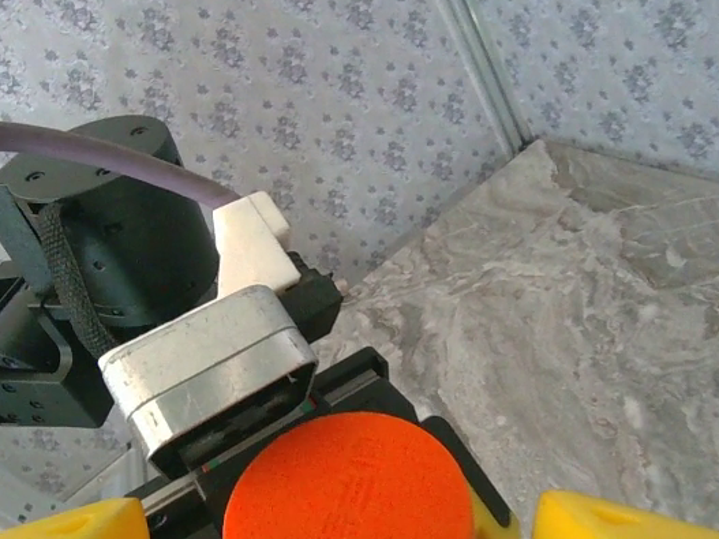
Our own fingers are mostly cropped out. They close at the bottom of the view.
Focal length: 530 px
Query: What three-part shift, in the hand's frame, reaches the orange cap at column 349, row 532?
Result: 0.2 cm to the right; 0.5 cm down; 0.1 cm forward
